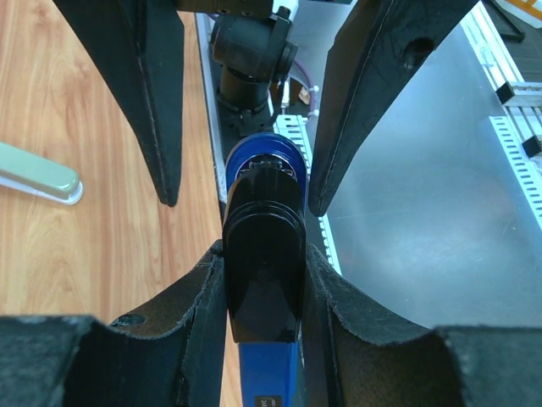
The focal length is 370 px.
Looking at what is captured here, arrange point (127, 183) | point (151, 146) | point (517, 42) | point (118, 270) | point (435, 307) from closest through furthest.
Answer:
point (151, 146) < point (118, 270) < point (127, 183) < point (435, 307) < point (517, 42)

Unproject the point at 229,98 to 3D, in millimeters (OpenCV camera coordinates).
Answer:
(-53, -132, 462)

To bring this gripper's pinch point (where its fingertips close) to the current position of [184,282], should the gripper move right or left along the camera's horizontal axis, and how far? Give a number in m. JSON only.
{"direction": "left", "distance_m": 0.021}

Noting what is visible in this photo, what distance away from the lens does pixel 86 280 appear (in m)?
0.36

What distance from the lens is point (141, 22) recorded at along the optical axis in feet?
0.31

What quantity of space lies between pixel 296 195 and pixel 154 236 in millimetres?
310

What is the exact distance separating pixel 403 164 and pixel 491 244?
163 mm

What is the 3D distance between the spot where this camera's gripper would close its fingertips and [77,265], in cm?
29.5

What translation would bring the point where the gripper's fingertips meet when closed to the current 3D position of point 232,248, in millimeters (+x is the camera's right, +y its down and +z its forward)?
(-10, -5, -36)

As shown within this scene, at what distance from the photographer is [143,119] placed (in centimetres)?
11.5

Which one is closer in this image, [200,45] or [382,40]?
[382,40]

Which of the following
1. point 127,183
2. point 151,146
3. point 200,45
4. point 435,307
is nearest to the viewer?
point 151,146

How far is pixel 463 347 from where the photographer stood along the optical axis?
0.03 metres

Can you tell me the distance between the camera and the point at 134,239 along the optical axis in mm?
392

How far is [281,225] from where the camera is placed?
0.360 ft

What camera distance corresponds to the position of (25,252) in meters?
0.36

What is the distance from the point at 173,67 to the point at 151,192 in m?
0.31

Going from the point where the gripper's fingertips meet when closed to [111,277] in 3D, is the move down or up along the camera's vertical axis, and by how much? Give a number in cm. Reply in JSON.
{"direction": "down", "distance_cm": 5.7}

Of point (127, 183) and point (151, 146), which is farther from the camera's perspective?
point (127, 183)

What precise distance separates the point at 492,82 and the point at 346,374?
749 mm

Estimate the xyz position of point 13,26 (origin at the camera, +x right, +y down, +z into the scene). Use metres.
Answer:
(-0.329, -0.226, 0.463)

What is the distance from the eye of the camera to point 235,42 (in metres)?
0.37

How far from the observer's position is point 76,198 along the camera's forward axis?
1.270 ft

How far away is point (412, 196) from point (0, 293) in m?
0.49

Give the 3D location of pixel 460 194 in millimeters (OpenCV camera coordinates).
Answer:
(273, -13, 528)

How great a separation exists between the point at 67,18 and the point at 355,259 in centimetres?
40.0

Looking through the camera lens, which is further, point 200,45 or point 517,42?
point 517,42
